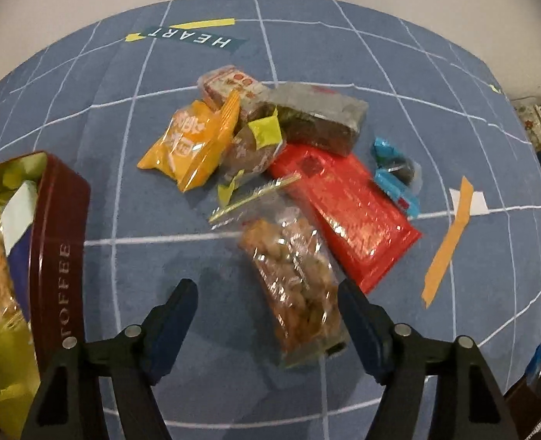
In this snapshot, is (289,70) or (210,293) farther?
(289,70)

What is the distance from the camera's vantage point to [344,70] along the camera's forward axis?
0.194 meters

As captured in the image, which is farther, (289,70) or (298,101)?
(289,70)

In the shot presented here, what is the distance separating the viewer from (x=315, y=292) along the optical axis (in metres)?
0.114

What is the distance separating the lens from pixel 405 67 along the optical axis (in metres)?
0.213

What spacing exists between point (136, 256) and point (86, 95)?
183 mm

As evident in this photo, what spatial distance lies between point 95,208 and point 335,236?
163mm

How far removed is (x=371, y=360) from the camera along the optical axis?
61 mm

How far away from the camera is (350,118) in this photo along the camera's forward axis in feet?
0.416

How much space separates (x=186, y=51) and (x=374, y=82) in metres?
0.191

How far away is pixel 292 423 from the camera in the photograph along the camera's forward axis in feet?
0.367

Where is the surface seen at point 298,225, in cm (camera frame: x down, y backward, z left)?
(0.3, -12.3, -1.5)

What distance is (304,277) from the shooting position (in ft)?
0.376

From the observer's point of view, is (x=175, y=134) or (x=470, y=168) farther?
(x=470, y=168)

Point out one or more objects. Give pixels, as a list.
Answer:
- clear peanut packet [294,286]

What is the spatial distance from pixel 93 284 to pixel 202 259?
81 millimetres

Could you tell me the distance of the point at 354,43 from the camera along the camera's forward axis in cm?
21.3

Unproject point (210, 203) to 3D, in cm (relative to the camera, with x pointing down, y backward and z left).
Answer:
(-1.1, -14.6, 3.8)
